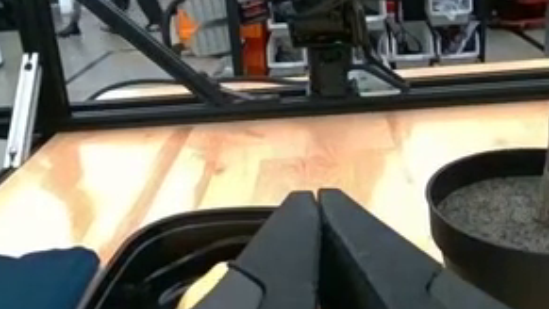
depth to the spot at pixel 61,112	76.4 centimetres
the spot at pixel 87,304 observed depth	35.4 centimetres
camera-to-spot at pixel 455,91 distance	71.4 centimetres
closer one (the spot at pixel 534,70, the spot at pixel 4,294)	the spot at pixel 4,294
distance camera to the spot at pixel 380,185	55.2 centimetres
lens-to-spot at pixel 176,181 distance	59.7 centimetres
